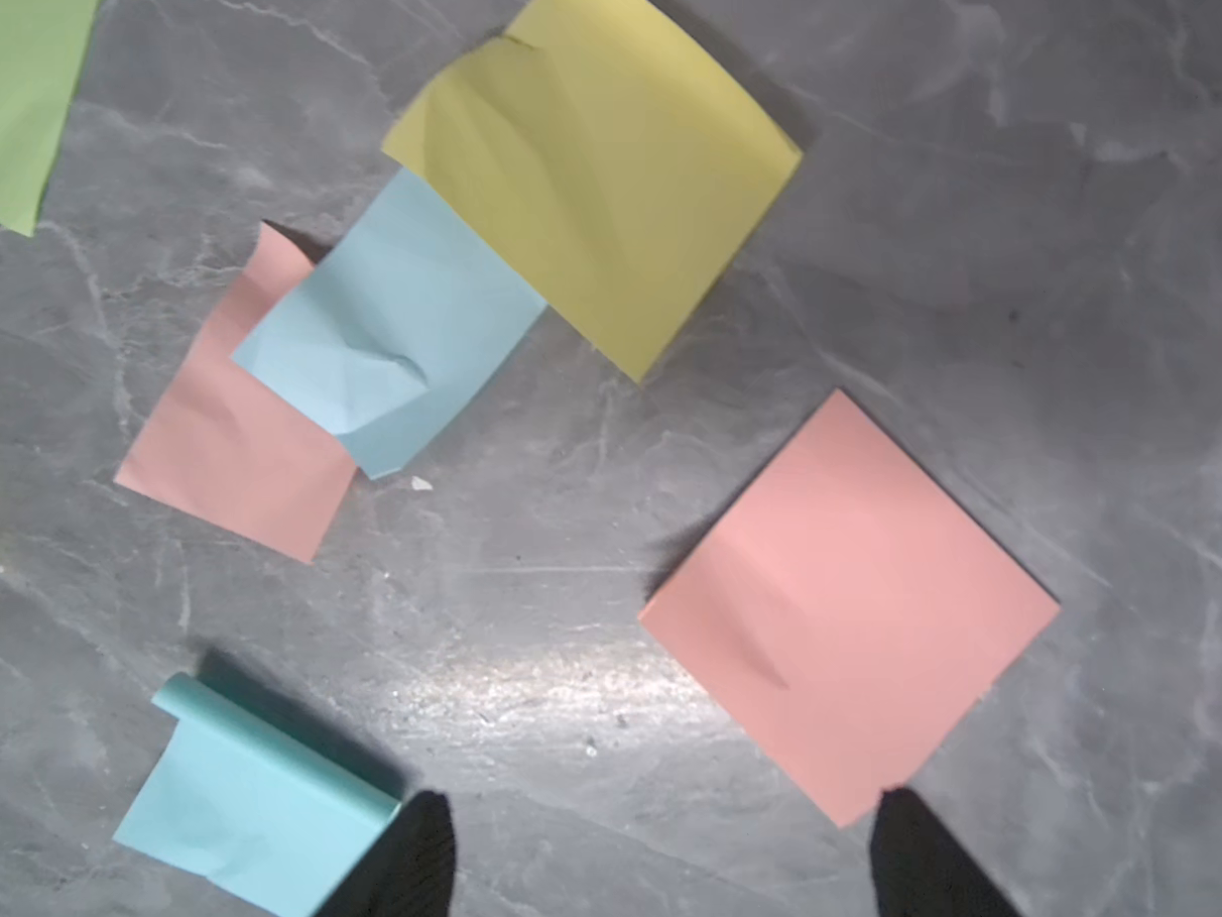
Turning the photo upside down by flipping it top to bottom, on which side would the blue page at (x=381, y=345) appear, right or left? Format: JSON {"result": "left"}
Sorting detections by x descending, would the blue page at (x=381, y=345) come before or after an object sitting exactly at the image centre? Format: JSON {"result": "after"}
